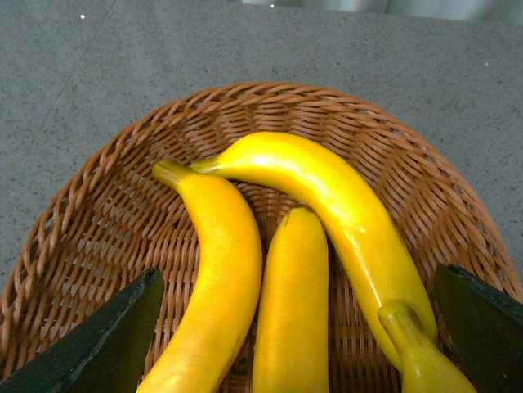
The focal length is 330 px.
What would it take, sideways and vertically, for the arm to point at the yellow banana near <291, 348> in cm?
right 0.7 cm / down 7.8 cm
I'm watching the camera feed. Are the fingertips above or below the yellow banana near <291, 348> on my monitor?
above
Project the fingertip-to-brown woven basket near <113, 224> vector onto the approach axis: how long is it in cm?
9.7 cm
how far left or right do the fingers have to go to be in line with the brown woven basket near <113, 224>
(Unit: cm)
left 10.4 cm
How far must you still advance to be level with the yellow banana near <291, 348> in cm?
2.9 cm
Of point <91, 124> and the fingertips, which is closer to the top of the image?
point <91, 124>
